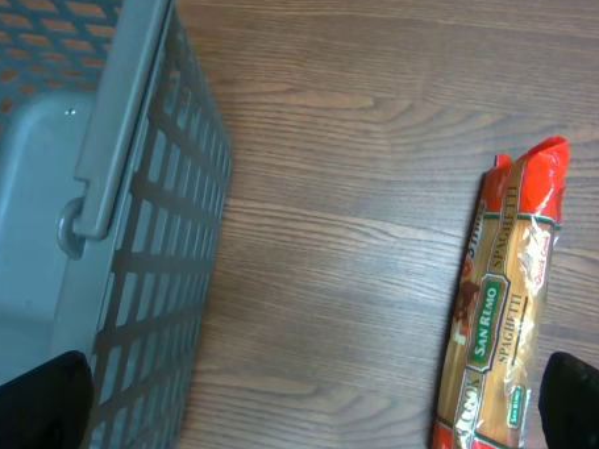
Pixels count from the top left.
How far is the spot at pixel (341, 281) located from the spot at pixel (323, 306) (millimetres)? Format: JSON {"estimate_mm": 29}
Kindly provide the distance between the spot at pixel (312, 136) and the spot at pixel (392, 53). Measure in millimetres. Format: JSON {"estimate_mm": 118}
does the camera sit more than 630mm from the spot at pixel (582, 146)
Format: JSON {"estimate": false}
